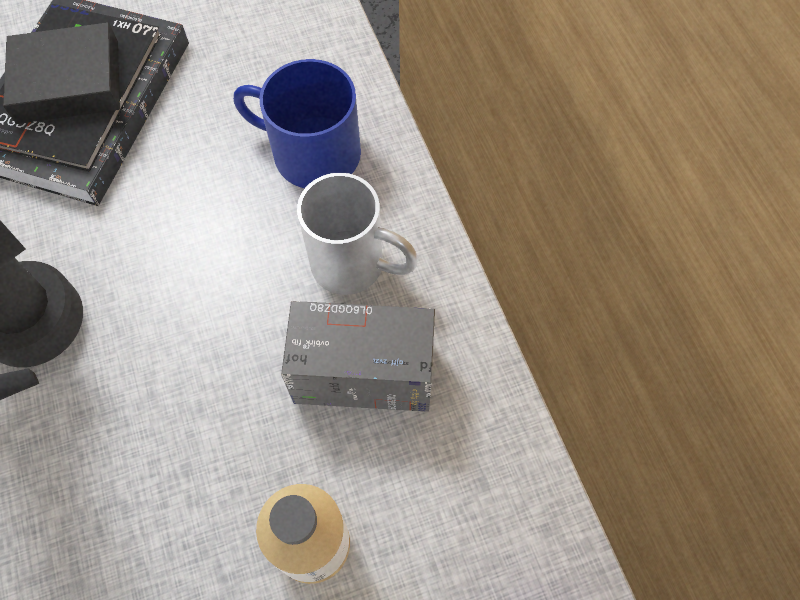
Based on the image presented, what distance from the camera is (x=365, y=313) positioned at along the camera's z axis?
62.9 centimetres

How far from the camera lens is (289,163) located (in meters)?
0.73

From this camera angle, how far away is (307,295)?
71.9cm

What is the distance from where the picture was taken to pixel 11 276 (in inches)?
24.38

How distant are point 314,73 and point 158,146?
0.582ft

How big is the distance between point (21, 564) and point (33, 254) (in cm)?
27.8

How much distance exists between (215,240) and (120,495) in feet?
0.79

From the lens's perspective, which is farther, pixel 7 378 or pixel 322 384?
pixel 322 384

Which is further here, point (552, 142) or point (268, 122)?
point (552, 142)

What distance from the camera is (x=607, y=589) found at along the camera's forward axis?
613 mm

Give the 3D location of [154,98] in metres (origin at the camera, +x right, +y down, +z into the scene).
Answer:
(-0.248, -0.204, 0.805)

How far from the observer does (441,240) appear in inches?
29.19

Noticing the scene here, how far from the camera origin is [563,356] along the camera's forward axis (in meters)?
1.03

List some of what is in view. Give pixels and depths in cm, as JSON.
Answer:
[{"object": "mug", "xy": [342, 219], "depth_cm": 72.2}]

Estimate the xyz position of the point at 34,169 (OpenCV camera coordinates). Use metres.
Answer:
(-0.342, -0.122, 0.746)

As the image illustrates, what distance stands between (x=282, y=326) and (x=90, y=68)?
1.005ft

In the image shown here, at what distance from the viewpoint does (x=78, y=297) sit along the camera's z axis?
0.71 metres
